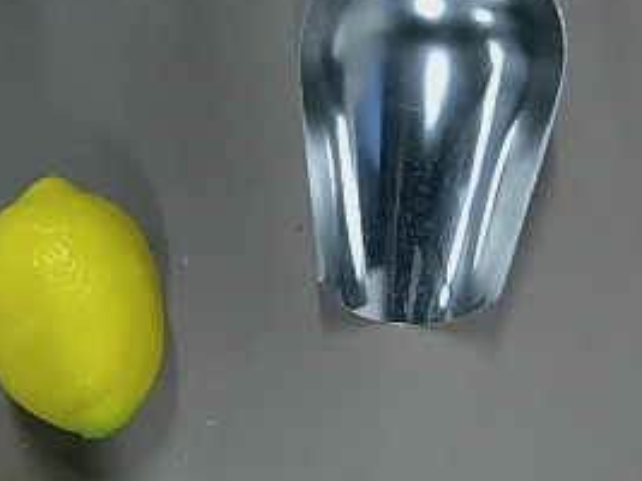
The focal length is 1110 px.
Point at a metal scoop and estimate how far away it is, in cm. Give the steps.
Pixel: (434, 30)
Edges: (306, 20), (561, 20)
Apparent size = 561 - 306 = 255 px
True size ≈ 9.2 cm
Distance = focal length · true size / apparent size = 1110 · 9.2 / 255 = 40.0 cm
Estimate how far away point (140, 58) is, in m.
0.435
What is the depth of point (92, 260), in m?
0.376
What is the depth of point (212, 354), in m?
0.430
